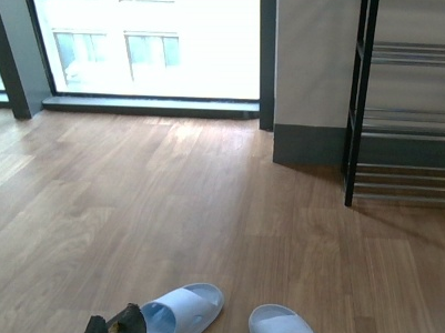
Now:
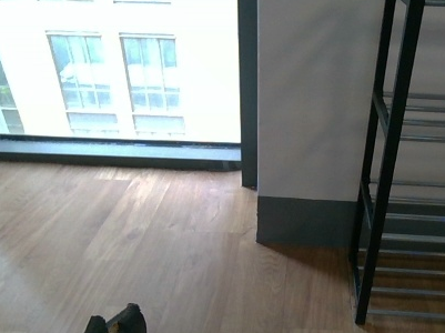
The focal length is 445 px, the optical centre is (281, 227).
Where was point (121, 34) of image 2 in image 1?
[125, 32]
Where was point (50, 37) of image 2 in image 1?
[55, 35]
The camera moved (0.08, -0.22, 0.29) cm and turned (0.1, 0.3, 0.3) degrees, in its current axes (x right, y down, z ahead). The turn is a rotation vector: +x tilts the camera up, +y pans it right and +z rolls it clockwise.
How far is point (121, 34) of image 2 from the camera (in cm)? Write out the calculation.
In image 1: (125, 32)
Lens distortion: small
Corrected for the turn = (125, 32) rotated by (-0.1, -0.3, -0.3) degrees = (121, 33)
Parallax in y = 33 - 34 = -1 px, too small to triangulate
Depth by eye: about 124.6 cm
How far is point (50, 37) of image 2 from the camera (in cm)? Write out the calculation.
In image 1: (55, 35)
Lens distortion: small
Corrected for the turn = (55, 35) rotated by (-0.1, -0.3, -0.3) degrees = (51, 37)
Parallax in x = 51 - 50 = 1 px, too small to triangulate
Depth by eye: about 126.6 cm
